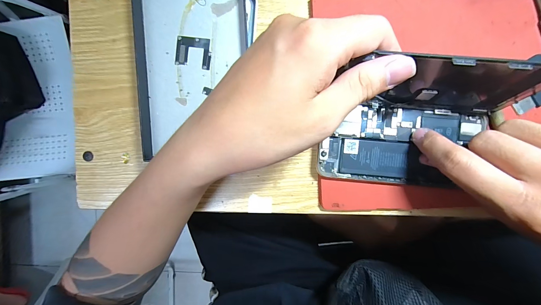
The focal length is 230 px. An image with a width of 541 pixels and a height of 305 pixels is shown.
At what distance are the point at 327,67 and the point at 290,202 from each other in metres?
0.15

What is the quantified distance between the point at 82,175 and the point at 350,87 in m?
0.27

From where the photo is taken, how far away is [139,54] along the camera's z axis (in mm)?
208

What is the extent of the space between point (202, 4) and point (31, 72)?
0.61 meters

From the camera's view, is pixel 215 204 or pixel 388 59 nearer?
pixel 388 59

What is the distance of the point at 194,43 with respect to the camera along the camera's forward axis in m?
0.21

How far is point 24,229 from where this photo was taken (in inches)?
40.70

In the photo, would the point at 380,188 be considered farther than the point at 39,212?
No

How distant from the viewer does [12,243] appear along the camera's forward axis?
100.5 centimetres

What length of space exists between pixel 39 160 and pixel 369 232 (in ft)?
2.75

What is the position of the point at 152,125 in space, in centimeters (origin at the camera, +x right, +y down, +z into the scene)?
(-10.9, -2.5, 21.6)

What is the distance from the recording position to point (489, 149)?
6.06 inches

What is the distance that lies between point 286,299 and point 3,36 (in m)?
0.79

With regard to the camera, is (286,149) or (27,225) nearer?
(286,149)

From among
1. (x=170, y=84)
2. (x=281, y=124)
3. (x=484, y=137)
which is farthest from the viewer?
(x=170, y=84)

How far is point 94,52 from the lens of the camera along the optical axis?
23.9 cm

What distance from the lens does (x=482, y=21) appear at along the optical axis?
0.675ft

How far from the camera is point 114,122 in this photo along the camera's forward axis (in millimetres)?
234

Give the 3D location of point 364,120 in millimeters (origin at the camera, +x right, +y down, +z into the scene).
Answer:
(83, -28, 208)

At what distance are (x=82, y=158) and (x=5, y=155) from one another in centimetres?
57.2

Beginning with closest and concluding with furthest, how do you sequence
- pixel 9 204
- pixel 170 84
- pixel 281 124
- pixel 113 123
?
pixel 281 124 → pixel 170 84 → pixel 113 123 → pixel 9 204

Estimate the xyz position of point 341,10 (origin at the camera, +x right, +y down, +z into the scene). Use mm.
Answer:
(64, -128, 211)

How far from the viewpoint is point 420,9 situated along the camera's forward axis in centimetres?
20.7
